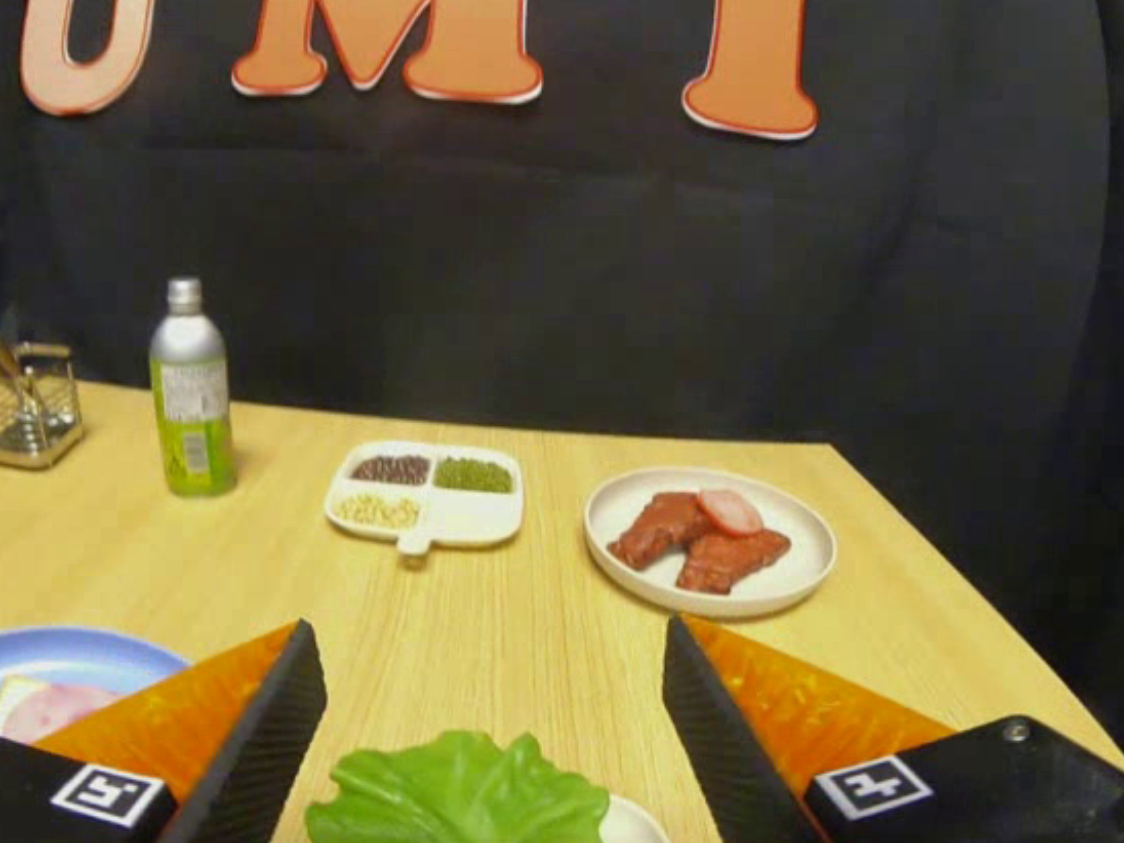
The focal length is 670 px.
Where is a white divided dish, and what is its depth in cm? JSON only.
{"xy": [464, 517], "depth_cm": 49.7}
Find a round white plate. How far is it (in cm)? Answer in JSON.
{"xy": [774, 589], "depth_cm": 41.6}
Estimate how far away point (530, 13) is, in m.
0.623
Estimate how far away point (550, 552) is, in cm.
47.7
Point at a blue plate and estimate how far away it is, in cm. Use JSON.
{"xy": [72, 655], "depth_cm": 27.1}
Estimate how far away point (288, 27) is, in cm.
64.7
